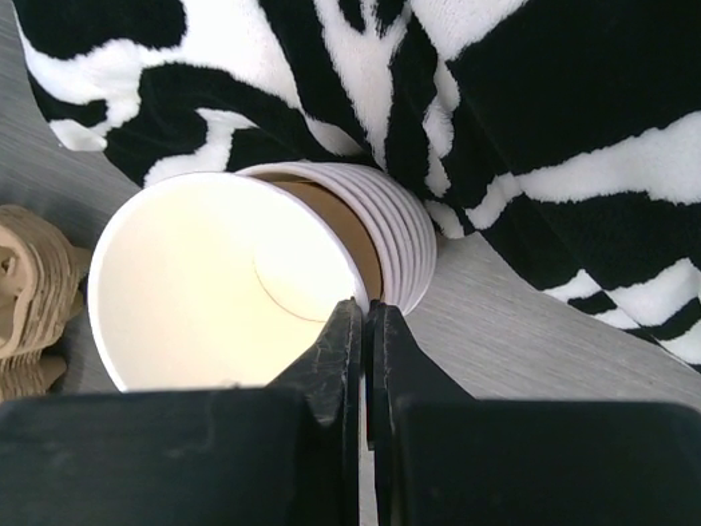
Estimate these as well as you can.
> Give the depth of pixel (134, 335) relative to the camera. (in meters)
0.171m
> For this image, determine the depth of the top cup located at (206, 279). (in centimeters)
19.3cm
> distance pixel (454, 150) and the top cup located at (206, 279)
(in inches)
4.2in
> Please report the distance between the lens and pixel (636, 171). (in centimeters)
15.8cm
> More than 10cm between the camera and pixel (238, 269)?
Yes
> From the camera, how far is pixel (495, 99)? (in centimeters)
17.3cm
